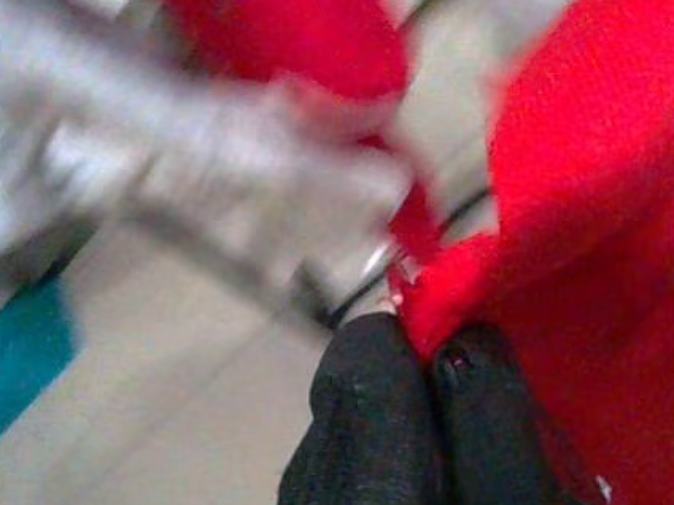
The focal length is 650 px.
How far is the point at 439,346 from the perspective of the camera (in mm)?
75

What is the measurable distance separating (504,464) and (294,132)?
480 mm

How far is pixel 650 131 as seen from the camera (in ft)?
0.255

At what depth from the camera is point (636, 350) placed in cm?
10.9

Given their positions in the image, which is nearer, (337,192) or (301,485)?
(301,485)

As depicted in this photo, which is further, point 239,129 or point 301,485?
point 239,129

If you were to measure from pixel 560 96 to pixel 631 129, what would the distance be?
0.034 feet

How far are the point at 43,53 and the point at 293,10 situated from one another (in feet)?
0.489

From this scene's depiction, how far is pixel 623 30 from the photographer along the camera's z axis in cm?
8.3

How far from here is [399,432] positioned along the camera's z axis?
0.061 m

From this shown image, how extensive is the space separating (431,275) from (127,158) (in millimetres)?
445

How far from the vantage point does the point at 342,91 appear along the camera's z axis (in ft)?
1.464

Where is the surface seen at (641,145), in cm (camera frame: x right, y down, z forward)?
(3.7, -1.3, 7.7)

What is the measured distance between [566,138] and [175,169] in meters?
0.423

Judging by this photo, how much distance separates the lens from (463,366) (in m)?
0.071

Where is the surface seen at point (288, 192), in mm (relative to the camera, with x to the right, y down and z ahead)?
(-39, -47, 525)

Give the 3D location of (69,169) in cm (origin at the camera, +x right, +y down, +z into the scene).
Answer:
(-21.0, -6.5, 52.0)

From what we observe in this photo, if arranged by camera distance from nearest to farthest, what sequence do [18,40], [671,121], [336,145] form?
1. [671,121]
2. [18,40]
3. [336,145]

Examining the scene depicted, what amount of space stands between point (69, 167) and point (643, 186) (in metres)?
0.507

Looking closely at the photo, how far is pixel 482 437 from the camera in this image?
0.062 meters

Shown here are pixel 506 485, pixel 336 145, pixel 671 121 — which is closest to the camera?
pixel 506 485

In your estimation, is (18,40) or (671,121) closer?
(671,121)

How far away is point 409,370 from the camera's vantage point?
7.0 centimetres
